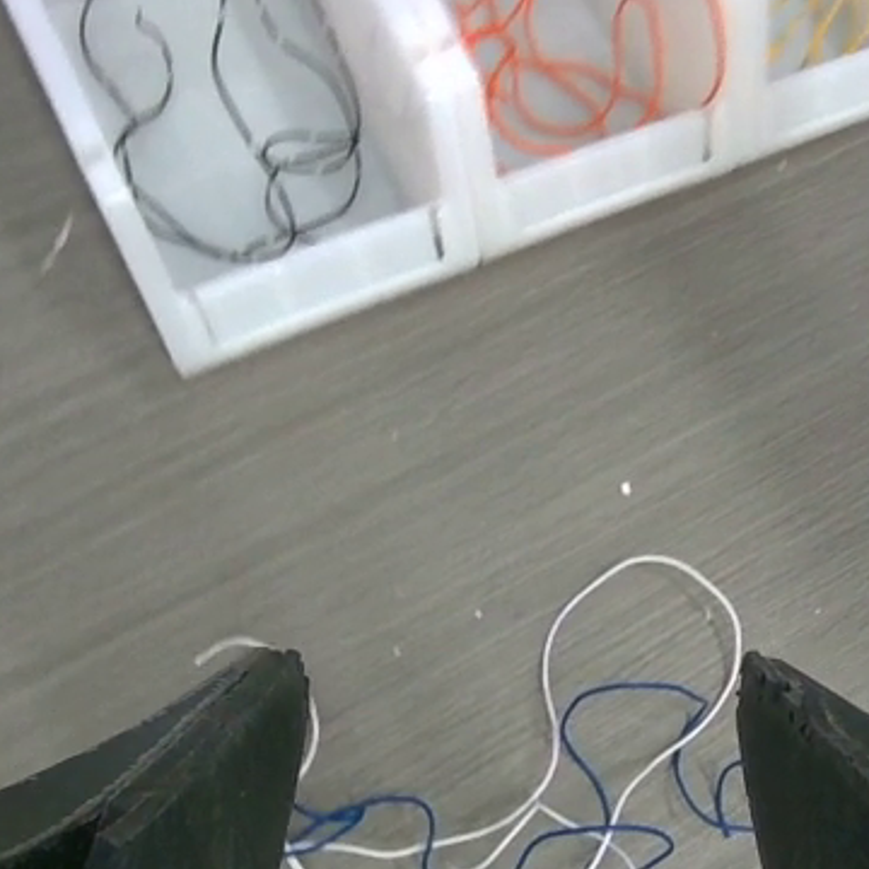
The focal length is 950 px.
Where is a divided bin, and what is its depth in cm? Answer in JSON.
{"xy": [266, 150], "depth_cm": 38.0}
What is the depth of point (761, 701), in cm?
13.7
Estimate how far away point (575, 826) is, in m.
0.364
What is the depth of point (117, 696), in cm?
34.0
